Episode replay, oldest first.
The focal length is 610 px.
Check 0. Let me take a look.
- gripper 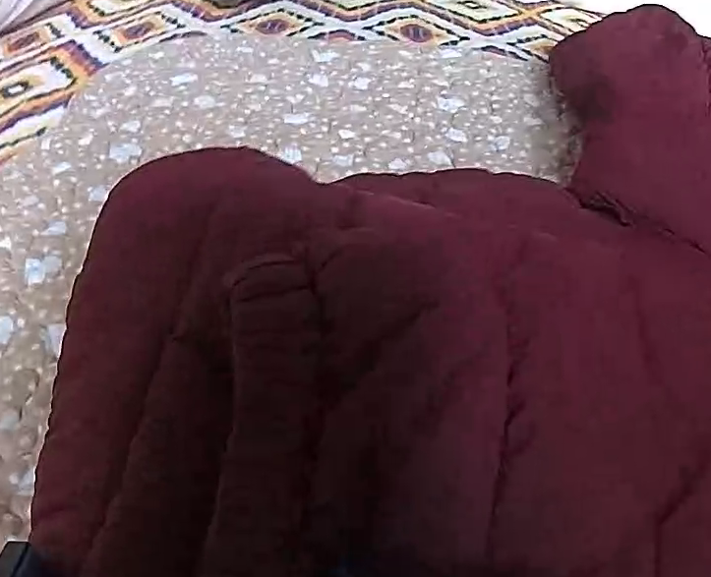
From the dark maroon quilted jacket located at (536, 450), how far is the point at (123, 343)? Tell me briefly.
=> Around 0.101m.
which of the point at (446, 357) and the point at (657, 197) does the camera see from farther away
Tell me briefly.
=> The point at (657, 197), I'd say.
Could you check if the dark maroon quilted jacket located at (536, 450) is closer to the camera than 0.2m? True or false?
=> true
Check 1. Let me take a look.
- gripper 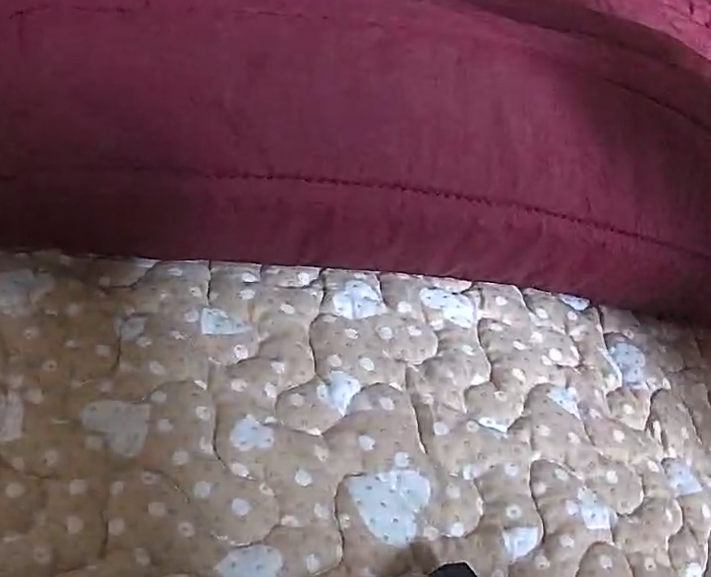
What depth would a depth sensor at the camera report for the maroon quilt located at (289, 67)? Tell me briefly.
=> Approximately 0.131m.
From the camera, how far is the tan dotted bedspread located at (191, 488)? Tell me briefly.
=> Estimated at 0.113m.
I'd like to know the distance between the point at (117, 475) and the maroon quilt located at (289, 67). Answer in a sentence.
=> It comes to 0.097m.
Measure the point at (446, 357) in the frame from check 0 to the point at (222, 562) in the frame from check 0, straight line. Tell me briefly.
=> roughly 0.065m
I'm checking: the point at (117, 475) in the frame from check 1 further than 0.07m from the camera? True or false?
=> true
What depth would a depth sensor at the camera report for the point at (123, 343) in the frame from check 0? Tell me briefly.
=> Roughly 0.137m.
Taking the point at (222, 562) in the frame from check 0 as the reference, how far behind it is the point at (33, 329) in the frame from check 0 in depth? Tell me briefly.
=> About 0.109m further away.
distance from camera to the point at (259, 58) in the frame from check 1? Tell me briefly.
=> Depth: 0.130m.
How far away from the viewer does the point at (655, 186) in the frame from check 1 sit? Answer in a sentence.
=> I'd say 0.161m.
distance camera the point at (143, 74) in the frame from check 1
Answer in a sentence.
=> The point at (143, 74) in the frame from check 1 sits about 0.122m away.
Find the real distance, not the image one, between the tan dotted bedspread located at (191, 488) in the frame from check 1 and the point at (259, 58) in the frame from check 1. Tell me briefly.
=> About 0.095m apart.
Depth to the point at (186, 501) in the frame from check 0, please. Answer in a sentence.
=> The depth is 0.110m.
